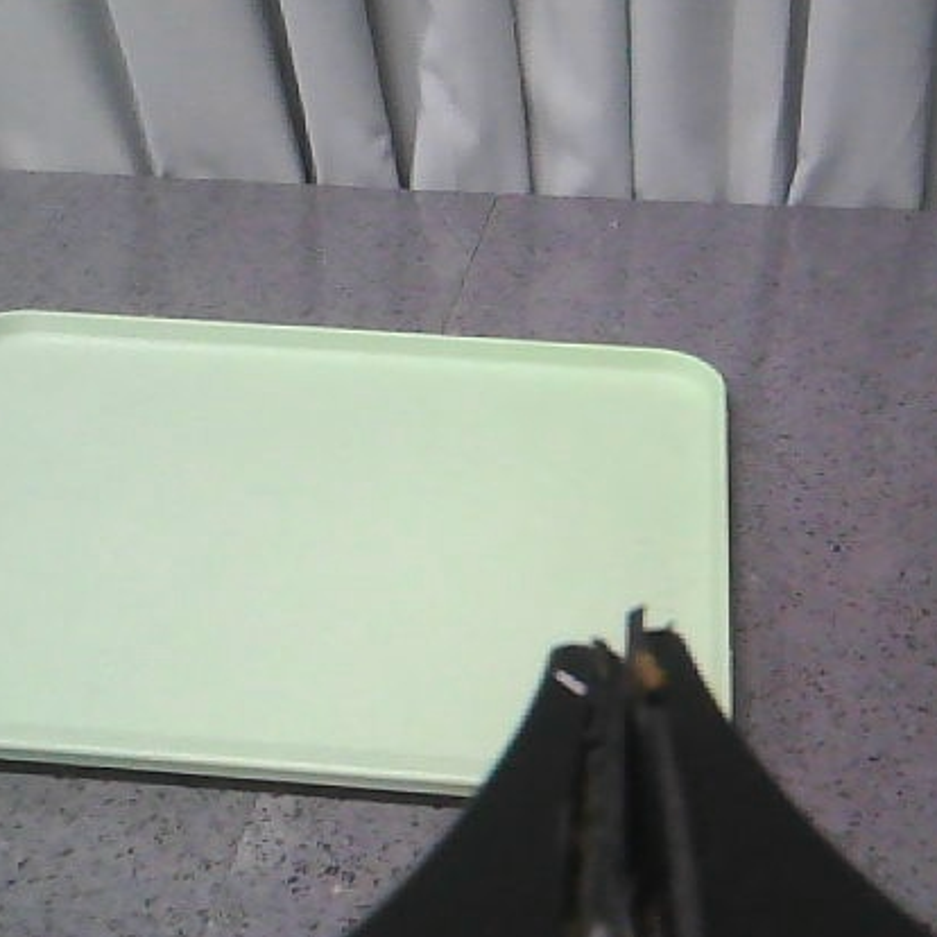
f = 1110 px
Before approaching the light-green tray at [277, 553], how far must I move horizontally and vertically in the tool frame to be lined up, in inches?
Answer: Shift 5.0 inches left and 4.9 inches down.
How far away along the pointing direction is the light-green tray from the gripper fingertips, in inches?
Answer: 10.9 inches more.
